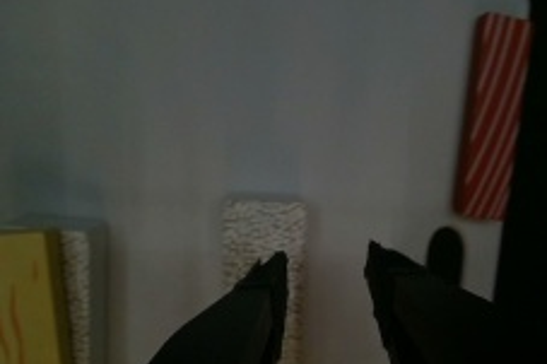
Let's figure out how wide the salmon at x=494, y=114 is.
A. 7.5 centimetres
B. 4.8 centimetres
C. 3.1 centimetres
C. 3.1 centimetres
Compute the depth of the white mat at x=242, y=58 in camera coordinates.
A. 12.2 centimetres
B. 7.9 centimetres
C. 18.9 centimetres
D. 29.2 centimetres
C. 18.9 centimetres
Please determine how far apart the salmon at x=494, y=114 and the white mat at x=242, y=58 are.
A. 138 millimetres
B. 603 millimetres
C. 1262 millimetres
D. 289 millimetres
A. 138 millimetres
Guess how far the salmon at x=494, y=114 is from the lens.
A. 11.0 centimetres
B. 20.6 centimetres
B. 20.6 centimetres
